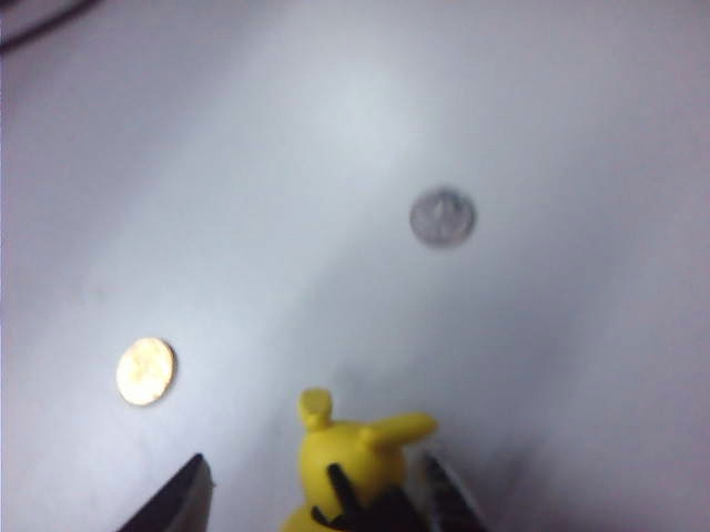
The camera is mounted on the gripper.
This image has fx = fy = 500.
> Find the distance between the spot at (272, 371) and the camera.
The depth is 14.8 cm.
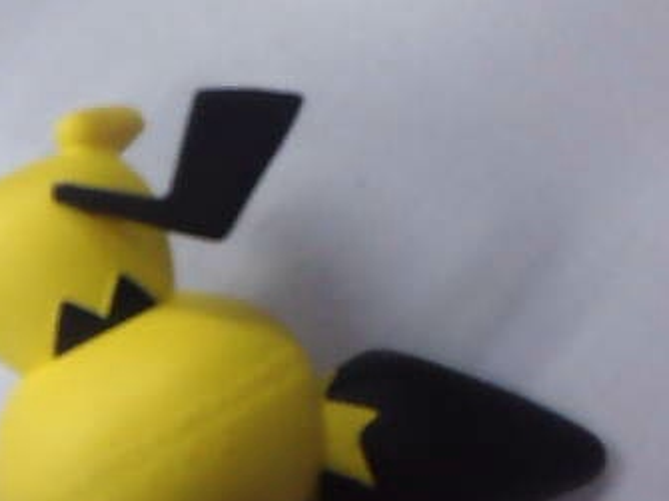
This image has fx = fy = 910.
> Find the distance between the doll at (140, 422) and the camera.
The depth is 7.7 cm.
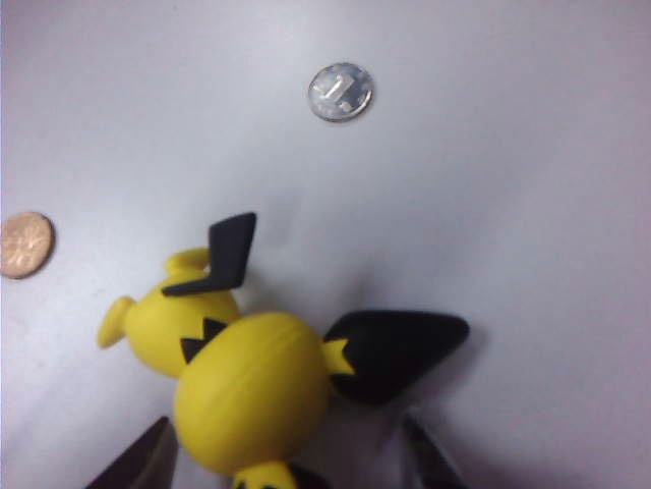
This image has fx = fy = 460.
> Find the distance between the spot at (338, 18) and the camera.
The depth is 14.2 cm.
